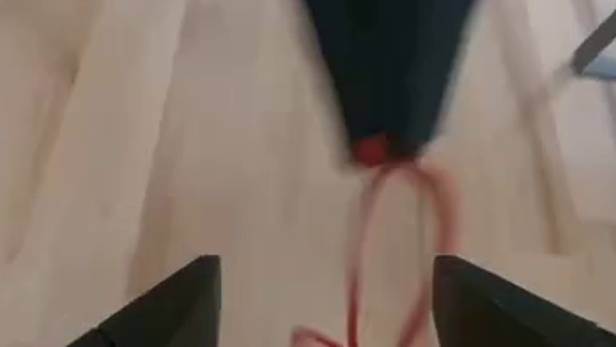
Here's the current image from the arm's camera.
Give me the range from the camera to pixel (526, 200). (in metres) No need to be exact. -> 0.32 m.
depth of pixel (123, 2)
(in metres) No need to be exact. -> 0.32 m.
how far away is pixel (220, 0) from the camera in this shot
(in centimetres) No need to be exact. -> 34 cm.
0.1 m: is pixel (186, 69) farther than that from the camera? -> Yes.
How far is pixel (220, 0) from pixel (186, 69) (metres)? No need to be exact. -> 0.06 m.
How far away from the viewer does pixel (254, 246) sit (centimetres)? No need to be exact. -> 26 cm.
